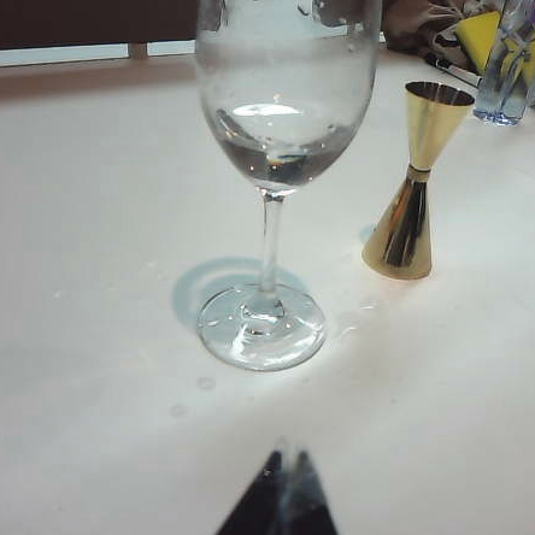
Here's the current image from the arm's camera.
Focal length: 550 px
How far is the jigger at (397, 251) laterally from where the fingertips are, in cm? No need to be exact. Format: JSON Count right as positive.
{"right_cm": 5}

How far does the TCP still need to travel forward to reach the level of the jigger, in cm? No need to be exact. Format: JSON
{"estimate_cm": 27}

